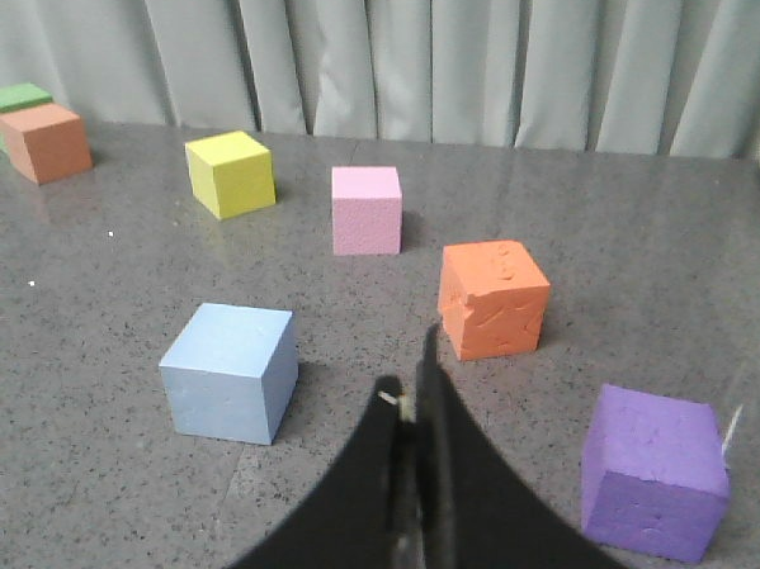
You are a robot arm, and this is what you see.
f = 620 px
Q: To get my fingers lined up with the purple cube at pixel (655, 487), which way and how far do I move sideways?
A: Compared with the fingertips, the purple cube at pixel (655, 487) sits off to the side by 12 cm right.
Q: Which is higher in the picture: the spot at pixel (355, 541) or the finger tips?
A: The finger tips are higher in the picture.
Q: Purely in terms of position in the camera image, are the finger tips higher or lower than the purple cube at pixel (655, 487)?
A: The finger tips are higher in the camera image.
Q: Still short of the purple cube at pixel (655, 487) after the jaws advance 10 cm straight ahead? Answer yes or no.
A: yes
